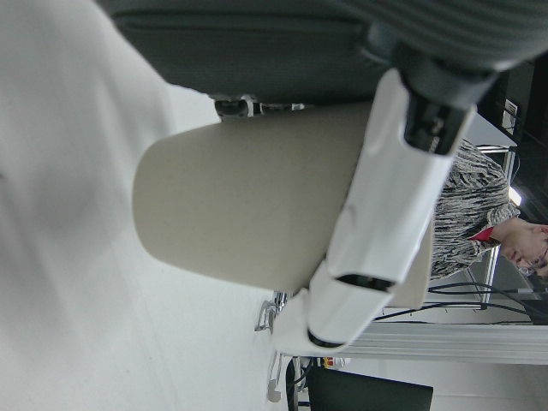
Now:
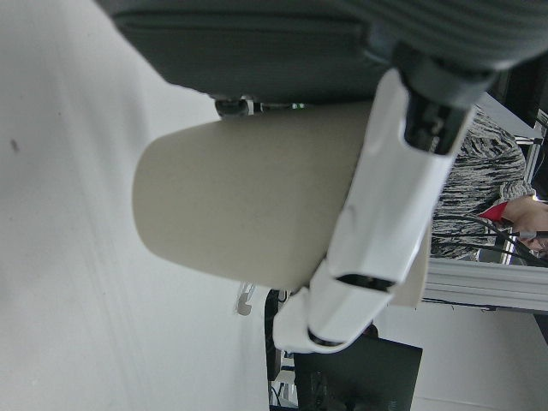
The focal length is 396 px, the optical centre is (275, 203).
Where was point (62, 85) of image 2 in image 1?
[148, 330]
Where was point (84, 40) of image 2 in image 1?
[158, 277]
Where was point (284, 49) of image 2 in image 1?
on the gripper
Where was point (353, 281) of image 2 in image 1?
on the gripper
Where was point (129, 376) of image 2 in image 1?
out of view
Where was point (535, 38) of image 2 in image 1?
on the gripper
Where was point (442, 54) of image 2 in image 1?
on the gripper
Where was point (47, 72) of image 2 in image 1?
[140, 330]
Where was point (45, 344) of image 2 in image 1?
out of view
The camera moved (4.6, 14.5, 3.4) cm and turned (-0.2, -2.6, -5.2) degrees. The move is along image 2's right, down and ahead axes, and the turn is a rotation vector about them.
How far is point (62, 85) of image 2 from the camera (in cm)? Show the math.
In image 1: (148, 330)
Lens distortion: small
Corrected for the turn = (148, 330) rotated by (0.2, 2.6, 5.2) degrees = (157, 316)
Disparity in y = 316 - 85 = 231 px
Pixels from centre = 316 - 203 = 113 px
Depth = (focal length * move down - pixels from centre * move ahead) / disparity = (396 * 14.5 - 113 * 3.4) / 231 = (5742 - 384.2) / 231 = 5357.8 / 231 = 23.2 cm
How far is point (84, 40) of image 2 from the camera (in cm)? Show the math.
In image 1: (158, 277)
Lens distortion: small
Corrected for the turn = (158, 277) rotated by (0.2, 2.6, 5.2) degrees = (171, 265)
Disparity in y = 265 - 40 = 225 px
Pixels from centre = 265 - 203 = 62 px
Depth = (focal length * move down - pixels from centre * move ahead) / disparity = (396 * 14.5 - 62 * 3.4) / 225 = (5742 - 210.8) / 225 = 5531.2 / 225 = 24.6 cm
